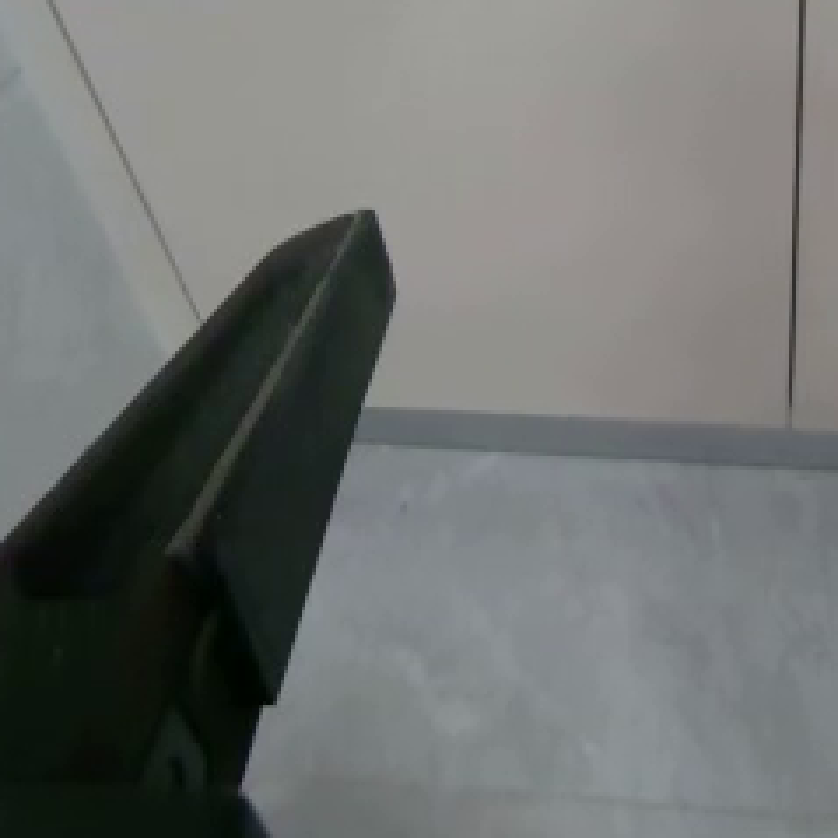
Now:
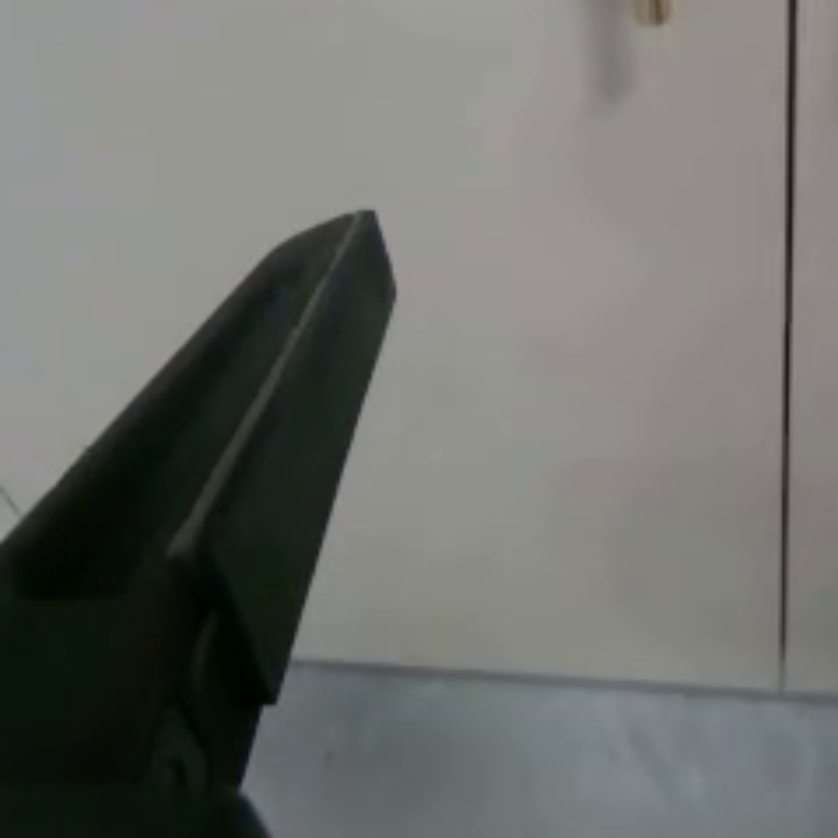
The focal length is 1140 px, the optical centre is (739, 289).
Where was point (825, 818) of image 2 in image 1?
[823, 554]
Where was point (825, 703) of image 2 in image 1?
[823, 470]
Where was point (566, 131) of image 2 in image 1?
out of view
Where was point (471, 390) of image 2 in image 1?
[558, 113]
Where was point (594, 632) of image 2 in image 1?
[637, 362]
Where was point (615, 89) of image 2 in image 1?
out of view
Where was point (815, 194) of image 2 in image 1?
out of view
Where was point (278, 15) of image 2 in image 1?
out of view
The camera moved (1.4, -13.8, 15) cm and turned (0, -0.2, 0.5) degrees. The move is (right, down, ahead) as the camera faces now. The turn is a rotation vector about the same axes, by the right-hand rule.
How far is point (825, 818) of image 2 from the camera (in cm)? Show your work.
In image 1: (823, 554)
Lens distortion: small
Corrected for the turn = (823, 554) rotated by (0, 0.2, -0.5) degrees = (829, 553)
Shift in y = 553 - 818 = -265 px
Pixels from centre = 553 - 289 = 264 px
Depth = (focal length × move down - pixels from centre × move ahead) / shift = (1140 × (-13.8) - 264 × 15) / (-265) = (-15732 - 3960) / (-265) = -19692 / (-265) = 74.3 cm
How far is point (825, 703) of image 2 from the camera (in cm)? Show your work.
In image 1: (823, 470)
Lens distortion: small
Corrected for the turn = (823, 470) rotated by (0, 0.2, -0.5) degrees = (829, 469)
Shift in y = 469 - 703 = -234 px
Pixels from centre = 469 - 289 = 180 px
Depth = (focal length × move down - pixels from centre × move ahead) / shift = (1140 × (-13.8) - 180 × 15) / (-234) = (-15732 - 2700) / (-234) = -18432 / (-234) = 78.8 cm
